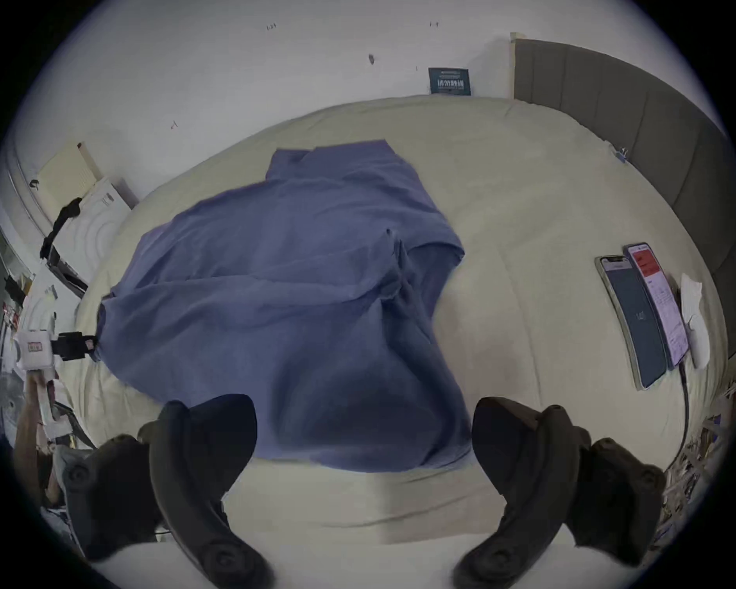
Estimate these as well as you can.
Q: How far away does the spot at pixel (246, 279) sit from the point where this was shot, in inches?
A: Approx. 7.9 in.
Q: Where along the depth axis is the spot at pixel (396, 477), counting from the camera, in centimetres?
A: Approx. 10.7 cm.
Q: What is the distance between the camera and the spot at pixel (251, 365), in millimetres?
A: Approx. 170 mm.
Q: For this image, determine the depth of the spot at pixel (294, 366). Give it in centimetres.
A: Approx. 15.6 cm.
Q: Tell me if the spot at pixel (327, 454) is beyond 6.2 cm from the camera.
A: Yes.
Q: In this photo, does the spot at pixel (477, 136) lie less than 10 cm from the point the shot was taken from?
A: No.
